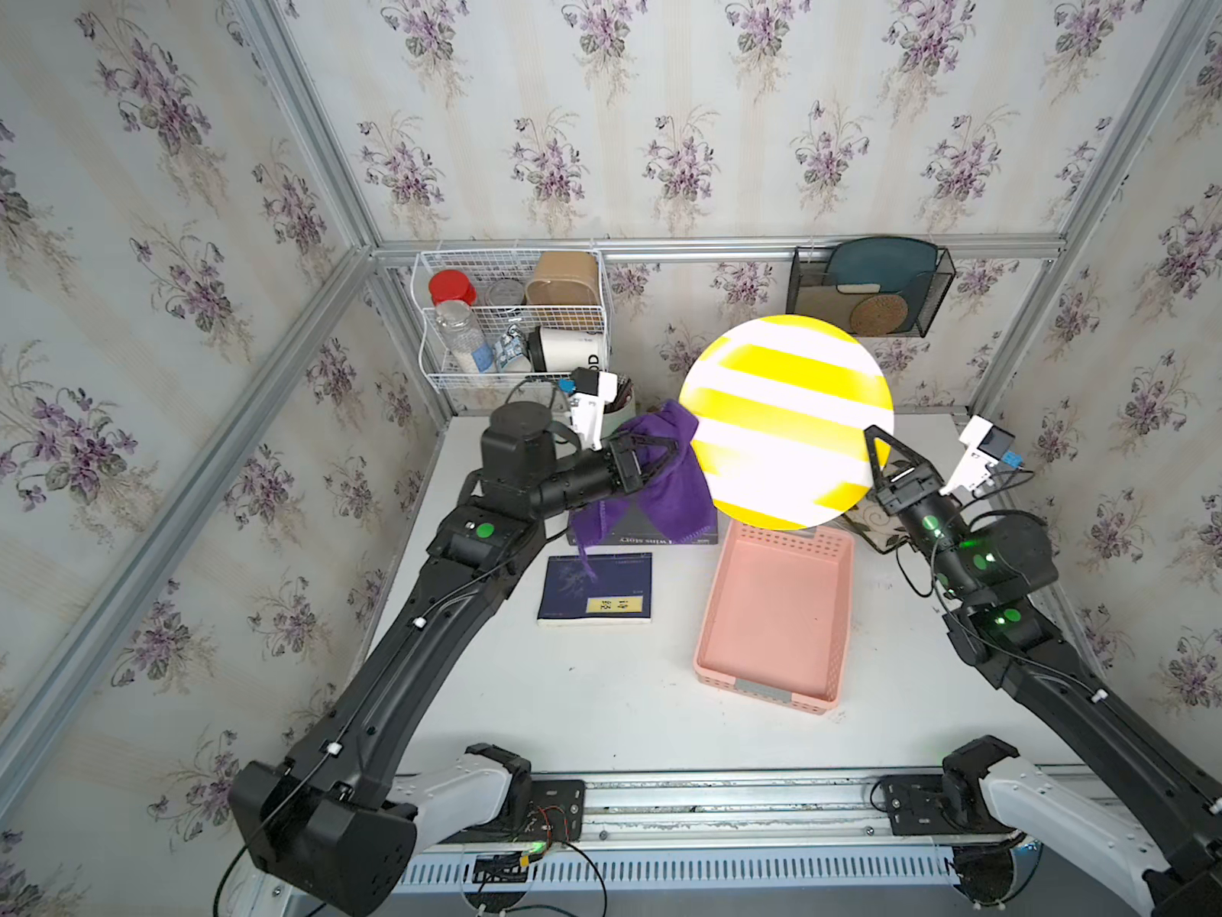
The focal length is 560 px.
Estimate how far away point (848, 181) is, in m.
0.92
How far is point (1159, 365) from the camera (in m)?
0.81
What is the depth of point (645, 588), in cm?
94.6
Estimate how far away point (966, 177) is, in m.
0.91
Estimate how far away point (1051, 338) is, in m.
1.04
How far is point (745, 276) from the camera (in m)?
1.04
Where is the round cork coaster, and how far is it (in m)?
(875, 314), 0.988 m
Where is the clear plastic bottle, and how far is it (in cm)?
(459, 339), 93.3 cm
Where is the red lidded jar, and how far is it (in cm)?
(445, 286), 93.7 cm
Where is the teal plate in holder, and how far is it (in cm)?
(897, 265), 96.6 cm
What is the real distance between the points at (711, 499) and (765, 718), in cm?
37.9
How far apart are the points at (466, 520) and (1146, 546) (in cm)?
96.0
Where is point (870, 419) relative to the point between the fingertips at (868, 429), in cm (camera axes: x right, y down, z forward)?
0.1, -1.0, -0.6
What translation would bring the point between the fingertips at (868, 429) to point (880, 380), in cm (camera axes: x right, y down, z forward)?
1.2, -5.4, -0.9
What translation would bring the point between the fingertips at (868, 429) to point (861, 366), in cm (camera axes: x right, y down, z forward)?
-0.8, -7.2, -0.1
